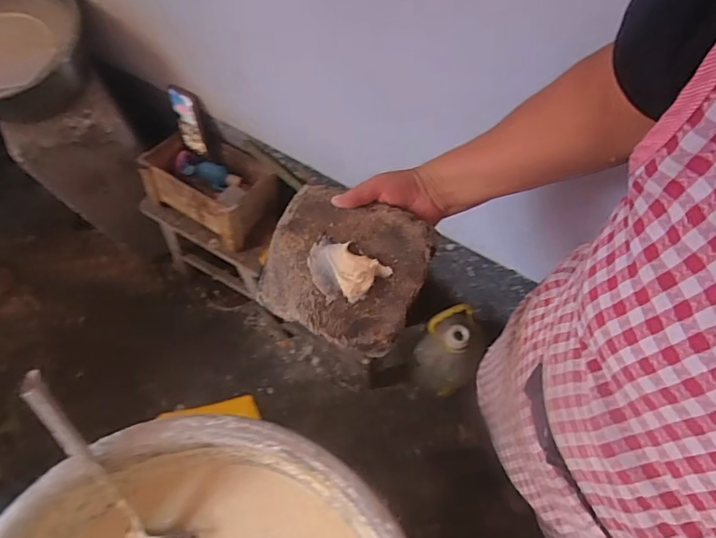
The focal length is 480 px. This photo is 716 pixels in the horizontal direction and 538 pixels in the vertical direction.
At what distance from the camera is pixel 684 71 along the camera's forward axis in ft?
0.806

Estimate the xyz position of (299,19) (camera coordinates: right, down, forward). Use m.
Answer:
(-0.083, -0.351, 0.670)

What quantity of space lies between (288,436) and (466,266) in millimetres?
501

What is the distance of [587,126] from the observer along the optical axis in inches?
15.82

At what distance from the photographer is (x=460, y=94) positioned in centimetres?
63.1

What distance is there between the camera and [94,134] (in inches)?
36.38

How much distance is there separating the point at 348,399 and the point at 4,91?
0.994 metres

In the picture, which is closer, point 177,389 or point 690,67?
point 690,67

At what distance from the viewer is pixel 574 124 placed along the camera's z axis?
1.338ft

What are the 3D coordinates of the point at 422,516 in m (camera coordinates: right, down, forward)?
(0.151, 0.579, 1.137)

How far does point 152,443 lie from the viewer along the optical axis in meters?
0.592

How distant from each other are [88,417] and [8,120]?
0.806 metres

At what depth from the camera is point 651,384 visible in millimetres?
250

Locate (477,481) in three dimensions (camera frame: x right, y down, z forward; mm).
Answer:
(282, 501, 1147)

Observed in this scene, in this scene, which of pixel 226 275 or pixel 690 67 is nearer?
pixel 690 67

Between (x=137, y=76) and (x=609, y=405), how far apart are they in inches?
43.96

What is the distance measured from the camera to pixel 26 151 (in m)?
0.890

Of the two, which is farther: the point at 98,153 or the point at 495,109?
the point at 98,153

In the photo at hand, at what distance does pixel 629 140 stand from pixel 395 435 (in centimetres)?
98.4

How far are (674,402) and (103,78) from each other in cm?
124.7

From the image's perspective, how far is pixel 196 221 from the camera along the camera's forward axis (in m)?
1.055

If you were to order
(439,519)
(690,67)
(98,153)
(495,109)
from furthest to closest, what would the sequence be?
(439,519) → (98,153) → (495,109) → (690,67)

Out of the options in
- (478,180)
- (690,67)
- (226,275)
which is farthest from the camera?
(226,275)
